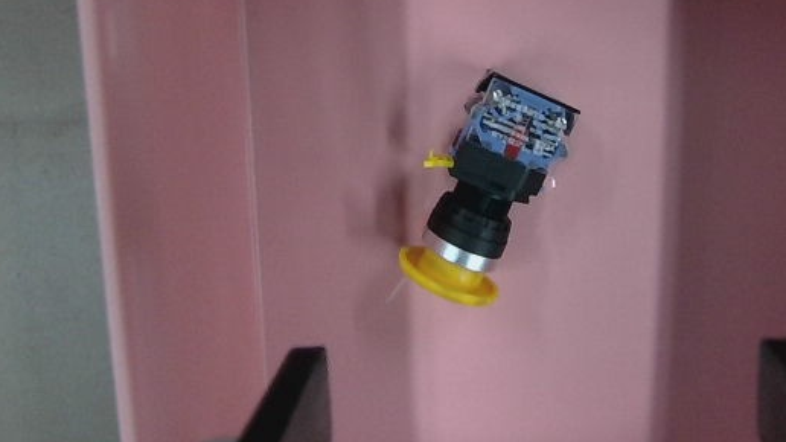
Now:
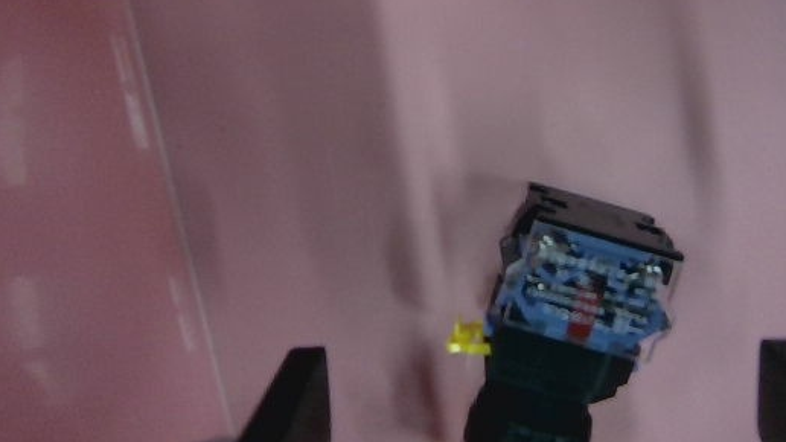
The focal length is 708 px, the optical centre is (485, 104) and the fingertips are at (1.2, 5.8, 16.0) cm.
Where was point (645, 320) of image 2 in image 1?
[552, 148]
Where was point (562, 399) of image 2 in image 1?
[496, 198]
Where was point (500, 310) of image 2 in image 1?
[464, 135]
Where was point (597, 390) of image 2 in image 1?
[519, 191]
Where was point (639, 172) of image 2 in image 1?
[559, 72]
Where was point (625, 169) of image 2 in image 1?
[550, 69]
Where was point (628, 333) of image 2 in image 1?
[542, 155]
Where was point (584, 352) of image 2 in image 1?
[513, 164]
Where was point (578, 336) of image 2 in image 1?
[510, 154]
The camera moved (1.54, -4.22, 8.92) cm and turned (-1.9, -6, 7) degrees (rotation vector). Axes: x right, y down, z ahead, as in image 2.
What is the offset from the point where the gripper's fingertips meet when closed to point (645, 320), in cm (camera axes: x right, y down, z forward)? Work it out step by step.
Match in image 1: (552, 148)
Lens distortion: small
With the camera's turn undone = (552, 148) rotated by (1.9, 6, -7) degrees = (631, 112)
Parallax in y = 112 − 320 = -208 px
Pixels from centre = 112 − 104 = 8 px
Depth = (focal length × move down − pixels from centre × move ahead) / parallax = (708 × (-4.22) − 8 × 8.92) / (-208) = (-2987.76 − 71.36) / (-208) = -3059.12 / (-208) = 14.7 cm
Right of the camera = (x − centre x) × depth / focal length = (645 − 485) × 14.7 / 708 = 3.3 cm
Down from the camera = (y − centre y) × depth / focal length = (320 − 104) × 14.7 / 708 = 4.5 cm
Offset = (right, down, depth) − fingertips = (3.3, 4.5, 14.7) − (1.2, 5.8, 16.0) = (2.1, -1.3, -1.3) cm
Between the fingers? maybe
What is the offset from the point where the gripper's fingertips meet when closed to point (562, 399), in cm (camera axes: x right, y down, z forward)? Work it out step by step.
Match in image 1: (496, 198)
Lens distortion: small
With the camera's turn undone = (496, 198) rotated by (1.9, 6, -7) degrees = (580, 168)
Parallax in y = 168 − 399 = -231 px
Pixels from centre = 168 − 104 = 64 px
Depth = (focal length × move down − pixels from centre × move ahead) / parallax = (708 × (-4.22) − 64 × 8.92) / (-231) = (-2987.76 − 570.88) / (-231) = -3558.64 / (-231) = 15.4 cm
Right of the camera = (x − centre x) × depth / focal length = (562 − 485) × 15.4 / 708 = 1.7 cm
Down from the camera = (y − centre y) × depth / focal length = (399 − 104) × 15.4 / 708 = 6.4 cm
Offset = (right, down, depth) − fingertips = (1.7, 6.4, 15.4) − (1.2, 5.8, 16.0) = (0.5, 0.6, -0.6) cm
Between the fingers? yes
